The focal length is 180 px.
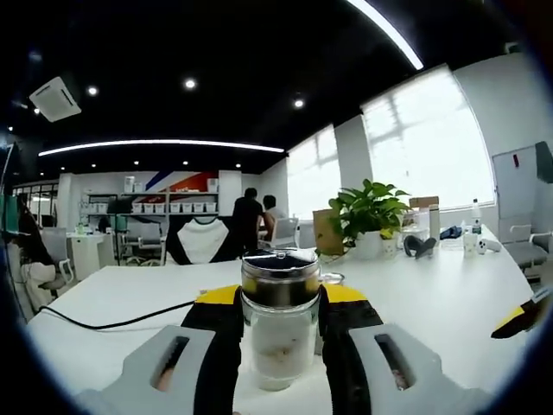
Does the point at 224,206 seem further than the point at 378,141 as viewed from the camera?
Yes

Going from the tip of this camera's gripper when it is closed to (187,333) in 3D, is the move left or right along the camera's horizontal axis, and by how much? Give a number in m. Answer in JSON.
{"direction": "left", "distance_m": 0.036}

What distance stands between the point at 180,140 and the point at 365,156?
333.6 centimetres

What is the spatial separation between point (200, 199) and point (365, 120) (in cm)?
423.0

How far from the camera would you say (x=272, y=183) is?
5080 millimetres

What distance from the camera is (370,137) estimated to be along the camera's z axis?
7.840 feet

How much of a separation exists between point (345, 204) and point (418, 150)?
5.883 feet

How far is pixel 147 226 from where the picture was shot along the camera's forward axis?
3.395 meters

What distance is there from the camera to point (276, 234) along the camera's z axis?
240.4 cm

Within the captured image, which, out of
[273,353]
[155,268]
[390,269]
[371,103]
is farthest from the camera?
[371,103]

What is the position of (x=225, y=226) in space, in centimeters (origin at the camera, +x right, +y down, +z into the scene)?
(-33.3, 12.3, 101.9)

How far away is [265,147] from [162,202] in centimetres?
302.0

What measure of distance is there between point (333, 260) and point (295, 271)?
2.597 feet

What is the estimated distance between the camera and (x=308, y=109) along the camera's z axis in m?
2.982

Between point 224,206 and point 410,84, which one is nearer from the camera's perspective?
point 410,84

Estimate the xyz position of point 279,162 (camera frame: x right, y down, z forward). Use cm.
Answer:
(-7.6, -116.5, 476.5)

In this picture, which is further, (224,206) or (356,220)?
(224,206)

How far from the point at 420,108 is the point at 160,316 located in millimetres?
2855

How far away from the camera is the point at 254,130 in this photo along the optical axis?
11.845 feet

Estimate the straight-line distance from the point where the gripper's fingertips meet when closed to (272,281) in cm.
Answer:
4.6

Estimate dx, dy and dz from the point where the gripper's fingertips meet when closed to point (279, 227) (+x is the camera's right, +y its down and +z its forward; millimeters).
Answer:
(-36, 244, 2310)

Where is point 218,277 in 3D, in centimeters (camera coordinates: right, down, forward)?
(-24.4, 27.1, 62.5)

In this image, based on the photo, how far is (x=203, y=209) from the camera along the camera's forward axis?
175.24 inches

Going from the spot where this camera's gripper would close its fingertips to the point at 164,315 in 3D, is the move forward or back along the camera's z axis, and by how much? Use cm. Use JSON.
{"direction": "forward", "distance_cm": 16.4}

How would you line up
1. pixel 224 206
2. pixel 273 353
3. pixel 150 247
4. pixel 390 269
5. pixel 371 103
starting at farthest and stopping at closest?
pixel 224 206, pixel 150 247, pixel 371 103, pixel 390 269, pixel 273 353

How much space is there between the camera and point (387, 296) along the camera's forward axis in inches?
13.65

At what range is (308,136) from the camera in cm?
363.7
